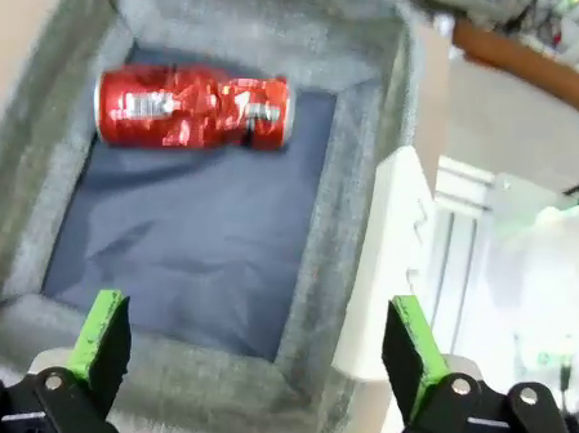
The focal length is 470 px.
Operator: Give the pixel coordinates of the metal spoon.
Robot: No metal spoon in this image
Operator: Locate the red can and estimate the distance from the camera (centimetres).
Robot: [195, 108], 30.1cm
